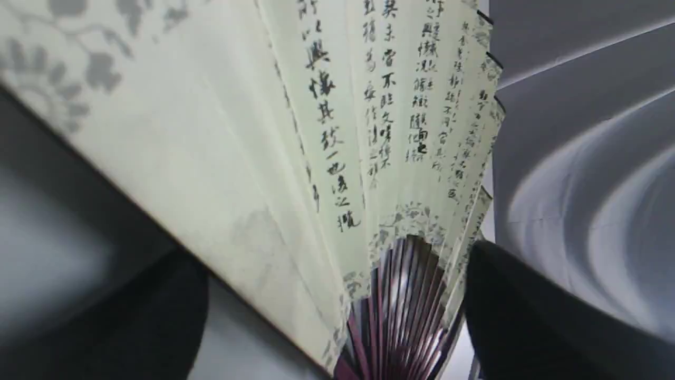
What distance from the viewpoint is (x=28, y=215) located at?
87mm

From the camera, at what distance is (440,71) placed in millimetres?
309

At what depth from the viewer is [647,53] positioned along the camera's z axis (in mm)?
1177

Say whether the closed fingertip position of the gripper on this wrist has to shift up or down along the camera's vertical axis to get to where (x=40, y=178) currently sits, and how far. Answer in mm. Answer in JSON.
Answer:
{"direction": "up", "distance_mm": 27}

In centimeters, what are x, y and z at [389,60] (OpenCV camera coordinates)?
(2.8, -4.8, 22.5)

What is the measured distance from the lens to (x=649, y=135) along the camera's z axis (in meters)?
1.37

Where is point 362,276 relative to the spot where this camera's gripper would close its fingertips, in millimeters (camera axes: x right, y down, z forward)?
(14, 27, 115)

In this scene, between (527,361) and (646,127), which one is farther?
(646,127)

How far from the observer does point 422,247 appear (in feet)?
1.09

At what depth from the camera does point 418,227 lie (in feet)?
1.04

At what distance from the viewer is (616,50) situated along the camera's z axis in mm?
1195

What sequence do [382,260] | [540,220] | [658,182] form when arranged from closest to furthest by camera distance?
[382,260] → [658,182] → [540,220]

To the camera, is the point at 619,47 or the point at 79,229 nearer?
the point at 79,229

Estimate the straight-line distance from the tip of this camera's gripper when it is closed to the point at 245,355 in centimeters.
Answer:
5.9

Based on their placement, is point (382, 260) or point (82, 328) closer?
point (82, 328)

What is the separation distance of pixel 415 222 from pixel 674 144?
55.44 inches

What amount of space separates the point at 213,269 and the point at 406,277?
0.21 meters

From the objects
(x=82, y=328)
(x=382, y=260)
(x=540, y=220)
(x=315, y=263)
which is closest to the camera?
(x=82, y=328)

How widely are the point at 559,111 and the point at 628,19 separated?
33.0cm

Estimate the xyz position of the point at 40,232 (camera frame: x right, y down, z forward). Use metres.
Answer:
(-0.054, 0.013, 0.089)

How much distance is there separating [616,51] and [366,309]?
122.7cm

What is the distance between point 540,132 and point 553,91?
0.18 meters

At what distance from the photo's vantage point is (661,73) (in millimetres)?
1209

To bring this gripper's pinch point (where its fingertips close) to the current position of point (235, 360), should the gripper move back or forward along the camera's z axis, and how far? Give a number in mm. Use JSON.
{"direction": "forward", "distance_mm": 32}

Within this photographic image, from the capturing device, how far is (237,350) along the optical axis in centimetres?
15.4

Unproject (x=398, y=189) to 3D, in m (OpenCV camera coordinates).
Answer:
(0.037, 0.015, 0.266)

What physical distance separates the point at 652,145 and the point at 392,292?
56.20 inches
